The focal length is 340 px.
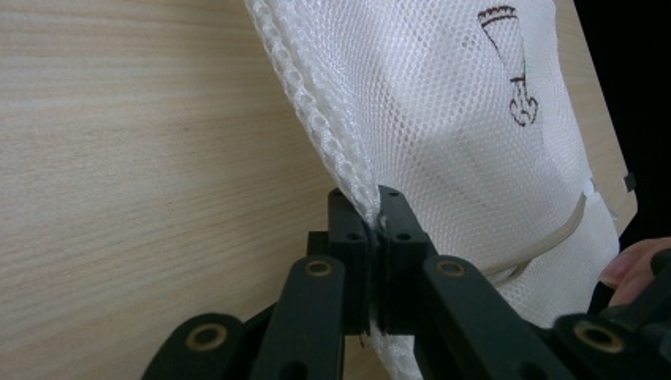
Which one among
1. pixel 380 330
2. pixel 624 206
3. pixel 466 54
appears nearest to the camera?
pixel 380 330

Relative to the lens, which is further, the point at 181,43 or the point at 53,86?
the point at 181,43

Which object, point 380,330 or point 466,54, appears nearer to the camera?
point 380,330

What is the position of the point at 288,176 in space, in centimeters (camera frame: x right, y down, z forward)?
(-1.9, -0.6, 14.1)

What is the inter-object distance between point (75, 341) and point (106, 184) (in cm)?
4.3

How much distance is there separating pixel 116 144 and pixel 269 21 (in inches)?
2.34

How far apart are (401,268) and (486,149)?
130 mm

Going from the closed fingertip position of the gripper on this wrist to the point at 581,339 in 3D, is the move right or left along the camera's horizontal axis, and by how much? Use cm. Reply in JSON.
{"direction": "right", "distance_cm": 2.8}

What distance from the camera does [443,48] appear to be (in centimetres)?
17.5

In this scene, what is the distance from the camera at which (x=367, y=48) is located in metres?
0.160

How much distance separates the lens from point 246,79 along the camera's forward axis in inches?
5.36

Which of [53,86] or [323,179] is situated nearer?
[53,86]

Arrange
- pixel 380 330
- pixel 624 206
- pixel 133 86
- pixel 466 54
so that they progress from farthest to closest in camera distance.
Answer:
pixel 624 206 > pixel 466 54 > pixel 133 86 > pixel 380 330

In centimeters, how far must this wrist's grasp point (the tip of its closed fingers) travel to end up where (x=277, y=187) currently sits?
4.1

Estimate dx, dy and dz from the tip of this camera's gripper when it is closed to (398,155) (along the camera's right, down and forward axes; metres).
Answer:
(0.020, -0.024, 0.051)

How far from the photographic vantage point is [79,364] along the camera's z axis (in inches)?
3.51

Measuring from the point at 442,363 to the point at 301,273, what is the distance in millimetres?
31

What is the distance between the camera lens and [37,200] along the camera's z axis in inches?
3.54

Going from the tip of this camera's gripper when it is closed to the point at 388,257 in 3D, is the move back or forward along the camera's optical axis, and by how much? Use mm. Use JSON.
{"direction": "back", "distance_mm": 35}

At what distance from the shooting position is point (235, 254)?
12.0cm

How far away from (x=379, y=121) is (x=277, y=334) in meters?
0.123

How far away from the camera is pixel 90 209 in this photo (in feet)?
0.318

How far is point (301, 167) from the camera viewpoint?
0.476ft

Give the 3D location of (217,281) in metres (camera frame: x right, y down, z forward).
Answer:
(-0.040, 0.030, 0.115)

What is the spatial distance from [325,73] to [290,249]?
0.069 metres

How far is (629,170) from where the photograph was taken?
550 mm

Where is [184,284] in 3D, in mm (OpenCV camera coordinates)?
(-48, 30, 108)
